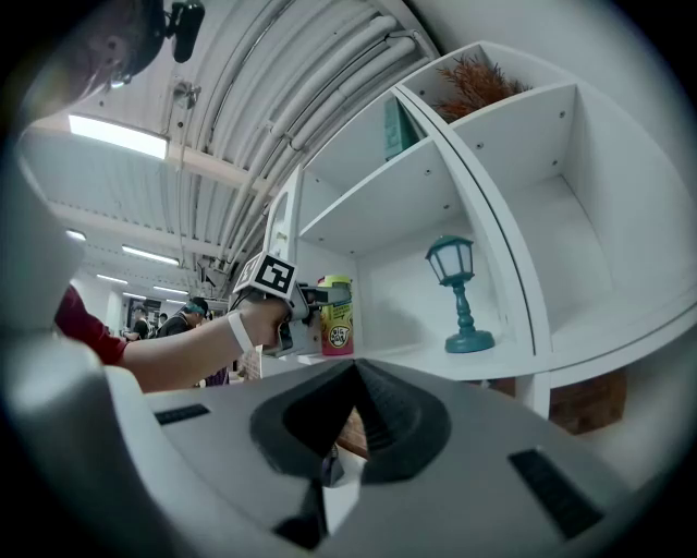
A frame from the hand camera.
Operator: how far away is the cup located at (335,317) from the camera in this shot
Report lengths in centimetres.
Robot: 34.0
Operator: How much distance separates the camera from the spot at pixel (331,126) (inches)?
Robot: 35.4
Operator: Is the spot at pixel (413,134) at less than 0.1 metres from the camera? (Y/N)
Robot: N
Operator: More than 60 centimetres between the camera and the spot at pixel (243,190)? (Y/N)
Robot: Y
